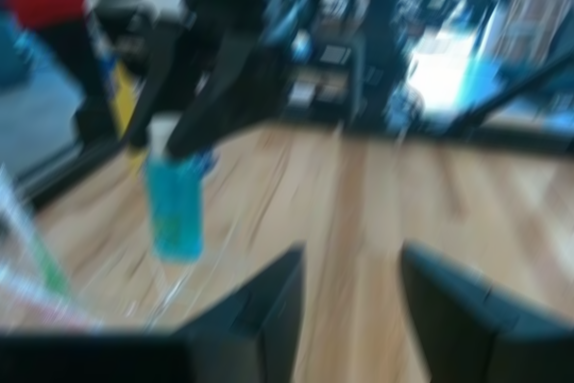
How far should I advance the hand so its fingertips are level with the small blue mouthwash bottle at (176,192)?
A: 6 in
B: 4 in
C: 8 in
B: 4 in
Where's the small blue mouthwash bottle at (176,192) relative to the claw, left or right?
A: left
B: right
A: left
